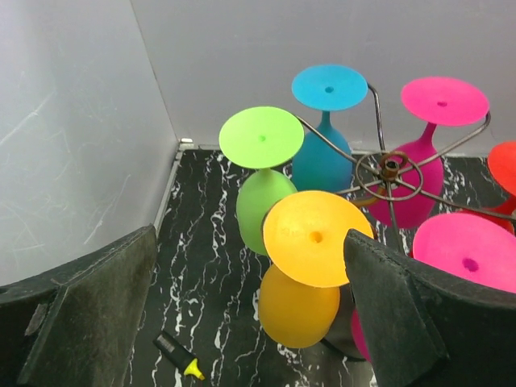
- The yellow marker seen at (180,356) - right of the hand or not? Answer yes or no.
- No.
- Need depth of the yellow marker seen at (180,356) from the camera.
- Estimated at 47.2 cm.
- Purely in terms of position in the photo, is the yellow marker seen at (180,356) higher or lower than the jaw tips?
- In the photo, the yellow marker seen at (180,356) appears lower than the jaw tips.
